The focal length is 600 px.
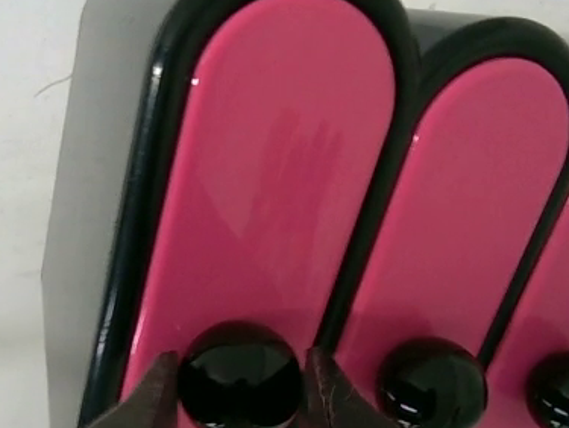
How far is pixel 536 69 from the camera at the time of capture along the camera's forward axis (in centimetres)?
15.6

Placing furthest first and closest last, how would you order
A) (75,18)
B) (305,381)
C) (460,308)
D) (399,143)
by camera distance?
(75,18), (460,308), (399,143), (305,381)

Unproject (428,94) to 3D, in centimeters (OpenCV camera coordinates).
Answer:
(3.4, -2.8, 14.9)

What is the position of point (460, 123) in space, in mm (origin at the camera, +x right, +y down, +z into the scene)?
(43, -22, 153)

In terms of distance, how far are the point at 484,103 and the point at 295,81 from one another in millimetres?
51

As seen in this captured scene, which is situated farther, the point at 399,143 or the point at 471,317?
the point at 471,317

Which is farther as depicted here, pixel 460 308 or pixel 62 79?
pixel 62 79

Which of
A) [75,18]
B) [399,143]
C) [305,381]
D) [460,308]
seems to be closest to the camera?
[305,381]

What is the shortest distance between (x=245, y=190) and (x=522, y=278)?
9.3 centimetres

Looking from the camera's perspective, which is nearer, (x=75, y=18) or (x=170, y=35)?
(x=170, y=35)

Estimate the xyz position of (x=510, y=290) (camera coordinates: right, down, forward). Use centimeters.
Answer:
(6.6, 2.3, 18.0)

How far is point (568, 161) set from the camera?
17.0 cm

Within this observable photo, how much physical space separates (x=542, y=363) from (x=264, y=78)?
133 mm

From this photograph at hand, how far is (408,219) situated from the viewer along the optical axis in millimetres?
157

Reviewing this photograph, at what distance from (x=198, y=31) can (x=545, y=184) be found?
104 millimetres

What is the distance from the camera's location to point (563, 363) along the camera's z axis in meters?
0.191

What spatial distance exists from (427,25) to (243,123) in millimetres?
61

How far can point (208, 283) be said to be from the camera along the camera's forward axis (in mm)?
141

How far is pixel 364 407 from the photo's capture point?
103 mm

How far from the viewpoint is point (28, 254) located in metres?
0.768

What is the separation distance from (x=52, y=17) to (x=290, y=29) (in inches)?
25.00

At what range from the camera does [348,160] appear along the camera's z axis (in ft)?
0.475

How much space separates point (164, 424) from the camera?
0.364ft
